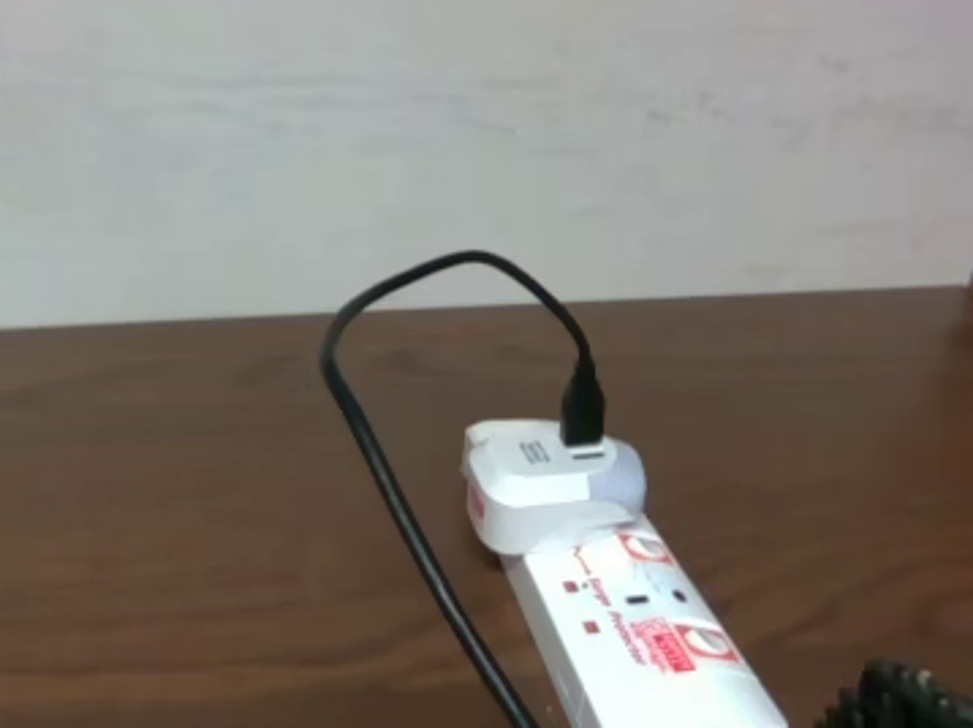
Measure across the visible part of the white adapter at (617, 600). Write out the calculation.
Actual size: about 6.3 cm
Edge pixels: (537, 641), (680, 569)
Apparent size = sqrt((680 - 537)^2 + (641 - 569)^2) = 160 px
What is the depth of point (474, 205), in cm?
60.0
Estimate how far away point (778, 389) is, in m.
0.52
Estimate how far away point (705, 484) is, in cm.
43.4
